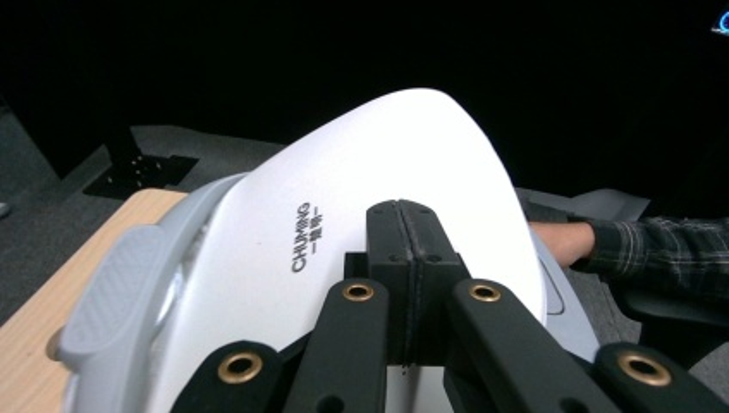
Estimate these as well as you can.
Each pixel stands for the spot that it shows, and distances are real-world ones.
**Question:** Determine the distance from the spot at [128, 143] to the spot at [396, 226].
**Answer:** distance from the spot at [128, 143] to the spot at [396, 226] is roughly 176 centimeters

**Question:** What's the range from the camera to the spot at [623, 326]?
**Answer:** The camera sees the spot at [623, 326] at a depth of 119 centimeters.

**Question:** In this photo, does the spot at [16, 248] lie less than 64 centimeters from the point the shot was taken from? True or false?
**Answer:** False.

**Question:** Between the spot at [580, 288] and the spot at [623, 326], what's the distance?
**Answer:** The distance of the spot at [580, 288] from the spot at [623, 326] is about 16 centimeters.

